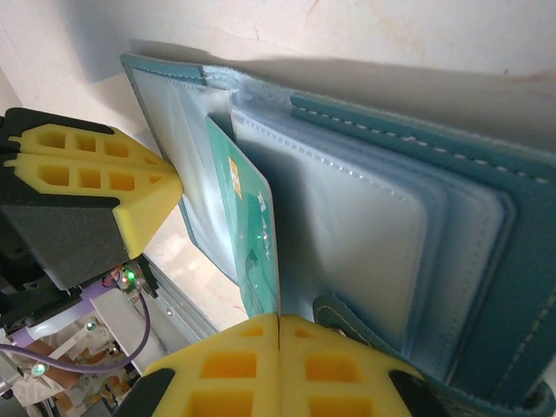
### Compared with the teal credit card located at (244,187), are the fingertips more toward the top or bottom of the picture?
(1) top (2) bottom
2

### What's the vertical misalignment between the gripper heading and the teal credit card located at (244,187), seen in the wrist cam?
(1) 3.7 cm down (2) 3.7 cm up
2

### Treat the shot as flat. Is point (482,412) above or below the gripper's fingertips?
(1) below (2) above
1

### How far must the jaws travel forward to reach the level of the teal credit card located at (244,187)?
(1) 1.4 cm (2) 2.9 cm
1

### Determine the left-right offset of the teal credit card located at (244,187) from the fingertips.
1.0 cm left

